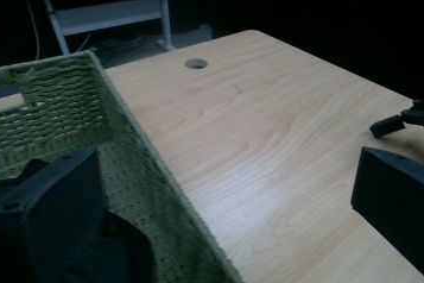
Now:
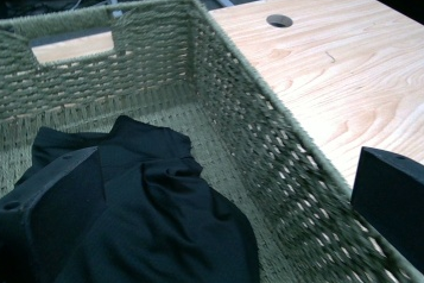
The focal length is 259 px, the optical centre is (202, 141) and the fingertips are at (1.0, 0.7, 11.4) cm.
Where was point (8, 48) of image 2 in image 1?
out of view
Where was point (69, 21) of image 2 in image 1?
out of view
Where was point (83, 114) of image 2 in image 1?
[1, 164]
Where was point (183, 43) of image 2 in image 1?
[92, 90]
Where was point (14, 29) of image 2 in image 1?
out of view
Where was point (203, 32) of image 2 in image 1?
[99, 81]
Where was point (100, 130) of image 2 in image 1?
[15, 176]
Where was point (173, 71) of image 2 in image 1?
[89, 116]
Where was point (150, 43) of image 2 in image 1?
[59, 93]
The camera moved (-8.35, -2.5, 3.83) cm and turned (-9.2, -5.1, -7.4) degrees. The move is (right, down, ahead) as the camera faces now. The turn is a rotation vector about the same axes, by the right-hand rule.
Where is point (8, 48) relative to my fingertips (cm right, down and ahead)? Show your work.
Same point in image 1: out of view, so can't triangulate
Depth ≈ 23.7 cm
Right of the camera ≈ -17.9 cm
Down from the camera ≈ -8.7 cm
From the fingertips = (right, down, depth) - fingertips = (-17.9, -8.7, 23.7) - (1.0, 0.7, 11.4) = (-18.9, -9.4, 12.3) cm
Between the fingers? no
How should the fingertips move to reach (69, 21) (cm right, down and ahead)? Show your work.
Same point in image 1: out of view, so can't triangulate
Depth ≈ 24.1 cm
Right of the camera ≈ -12.5 cm
Down from the camera ≈ -11.3 cm
From the fingertips = (right, down, depth) - fingertips = (-12.5, -11.3, 24.1) - (1.0, 0.7, 11.4) = (-13.5, -12.0, 12.7) cm
Between the fingers? no
